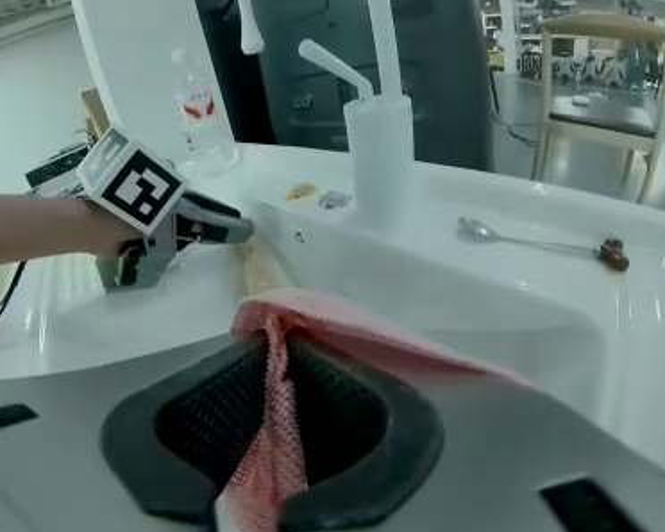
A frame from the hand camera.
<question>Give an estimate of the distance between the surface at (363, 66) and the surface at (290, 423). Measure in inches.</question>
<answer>The estimated distance from the surface at (290, 423) to the surface at (363, 66) is 23.5 in.</answer>
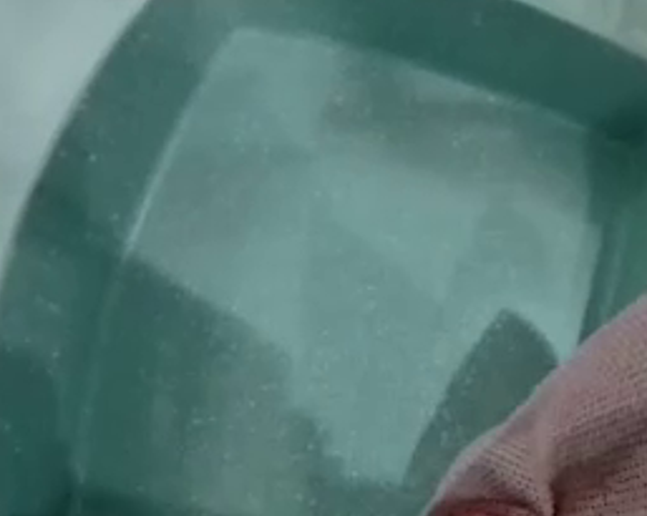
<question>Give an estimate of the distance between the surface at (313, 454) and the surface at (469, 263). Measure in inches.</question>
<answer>The estimated distance from the surface at (469, 263) to the surface at (313, 454) is 2.9 in.</answer>
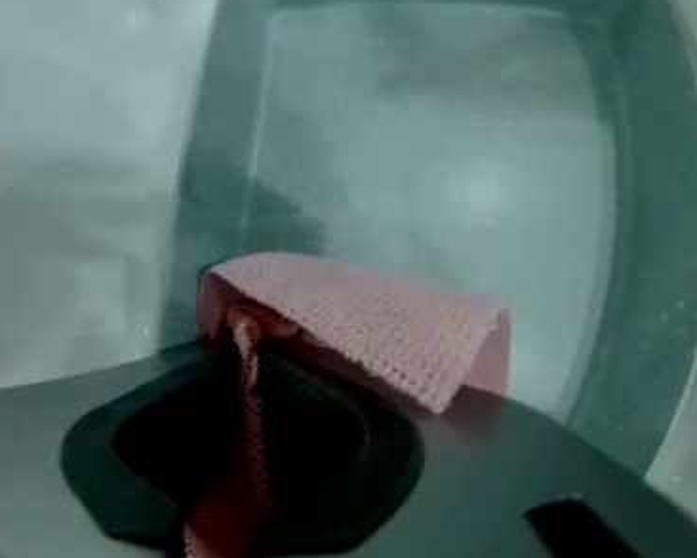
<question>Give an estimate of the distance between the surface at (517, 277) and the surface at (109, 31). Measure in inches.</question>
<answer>The estimated distance from the surface at (109, 31) to the surface at (517, 277) is 9.9 in.</answer>
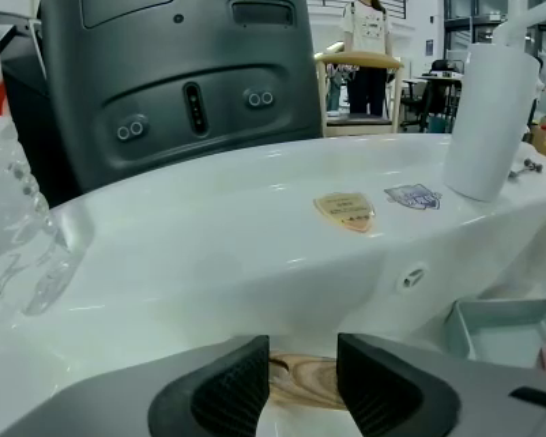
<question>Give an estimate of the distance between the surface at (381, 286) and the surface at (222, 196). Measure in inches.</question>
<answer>The estimated distance from the surface at (222, 196) to the surface at (381, 286) is 5.0 in.</answer>
